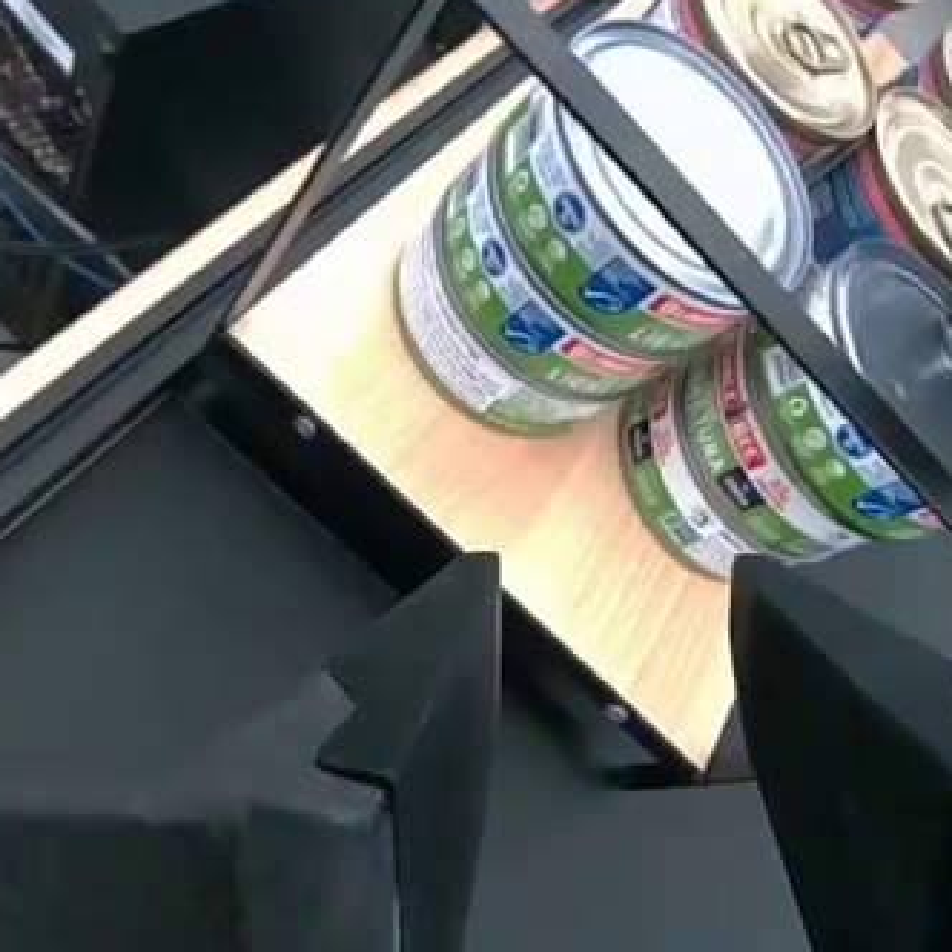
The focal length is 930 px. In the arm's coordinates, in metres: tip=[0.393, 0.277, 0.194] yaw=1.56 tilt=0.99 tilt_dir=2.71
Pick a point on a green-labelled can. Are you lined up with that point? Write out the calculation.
Green-labelled can: at (678, 511)
Where the gripper would land if lowered vertically: (203, 814)
Offset right in the image ≈ 0.111 m
Offset up in the image ≈ 0.088 m
Image right, in the arm's axes = (cos(yaw), sin(yaw)) = (cos(1.56), sin(1.56)) = (0.011, 1.000)
Image up, in the arm's axes = (-sin(yaw), cos(yaw)) = (-1.000, 0.011)
Move = offset right × image right + offset up × image up = 0.111 × (0.011, 1.000) + 0.088 × (-1.000, 0.011) = (-0.087, 0.112) m
Goal = tip + move = (0.393, 0.277) + (-0.087, 0.112) = (0.306, 0.389) m
Distance to move = √((-0.087)² + 0.112²) = 0.142 m
Lined up (within 0.02 m)? 0.142 ≥ 0.02, so no
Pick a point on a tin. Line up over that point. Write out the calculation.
Tin: at (615, 262)
Where the gripper would land if lowered vertically: (203, 814)
Offset right in the image ≈ 0.043 m
Offset up in the image ≈ 0.111 m
Image right, in the arm's axes = (cos(yaw), sin(yaw)) = (cos(1.56), sin(1.56)) = (0.011, 1.000)
Image up, in the arm's axes = (-sin(yaw), cos(yaw)) = (-1.000, 0.011)
Move = offset right × image right + offset up × image up = 0.043 × (0.011, 1.000) + 0.111 × (-1.000, 0.011) = (-0.111, 0.044) m
Goal = tip + move = (0.393, 0.277) + (-0.111, 0.044) = (0.282, 0.321) m
Distance to move = √((-0.111)² + 0.044²) = 0.119 m
Lined up already (within 0.02 m)? 0.119 ≥ 0.02, so no
